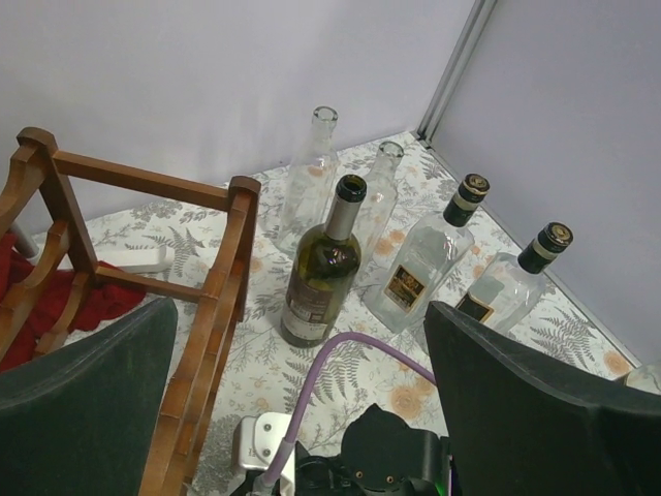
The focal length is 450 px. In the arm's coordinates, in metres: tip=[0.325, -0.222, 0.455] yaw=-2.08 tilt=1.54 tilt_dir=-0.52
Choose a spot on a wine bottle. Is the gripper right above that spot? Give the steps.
Wine bottle: at (329, 250)
Spot straight below the gripper: (251, 470)
Gap right in the image ~ 0.066 m
Gap up in the image ~ 0.217 m
Image right, in the arm's axes = (cos(yaw), sin(yaw)) = (cos(-2.08), sin(-2.08)) = (-0.487, -0.873)
Image up, in the arm's axes = (-sin(yaw), cos(yaw)) = (0.873, -0.487)
Move = gap right * image right + gap up * image up = 0.066 * (-0.487, -0.873) + 0.217 * (0.873, -0.487) = (0.157, -0.163) m
New position = tip + move = (0.325, -0.222) + (0.157, -0.163) = (0.482, -0.385) m
Distance to move = sqrt(0.157**2 + (-0.163)**2) = 0.226 m
Lined up (within 0.02 m)? 0.226 >= 0.02, so no
